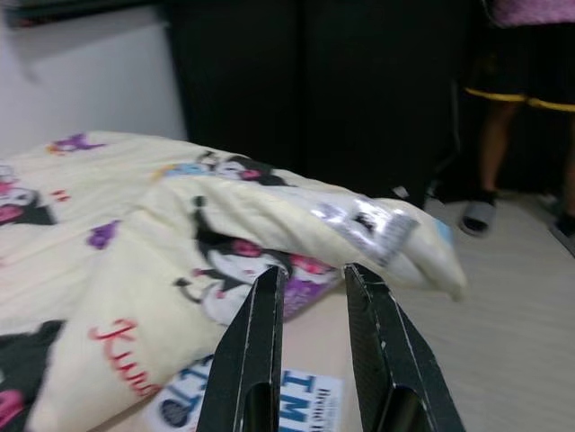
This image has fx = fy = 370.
How much further from the camera does the surface at (448, 14) appear to be than the surface at (371, 404), in cm? 91.2 centimeters
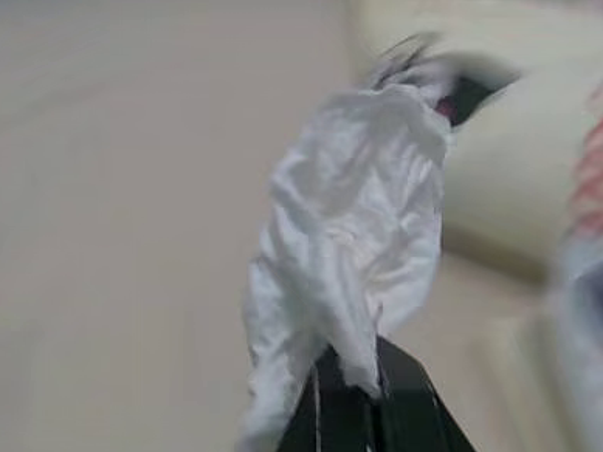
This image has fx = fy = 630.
How much further from the camera does the surface at (281, 248) appear to be than the surface at (361, 336), in cm? 2.7 centimeters
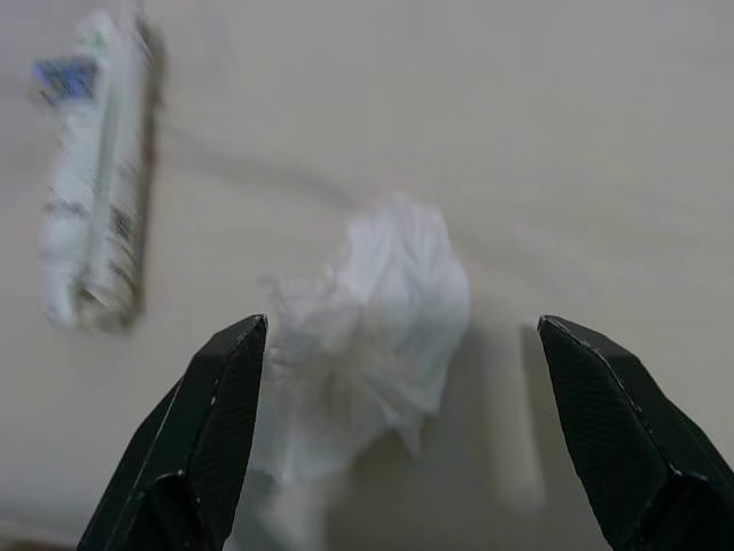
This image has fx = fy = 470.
How much further from the camera does the surface at (164, 260) appear to be than the surface at (616, 351), in cm? 8.7 centimeters
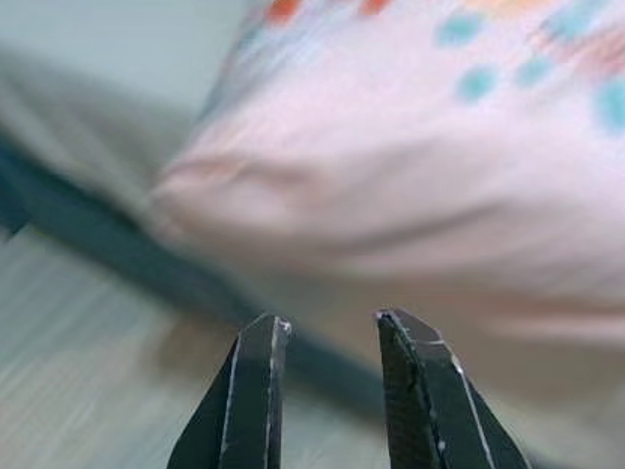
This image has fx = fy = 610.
How much further from the camera does the surface at (209, 110) appear to be than the surface at (409, 175), in cm? 6.9 centimeters
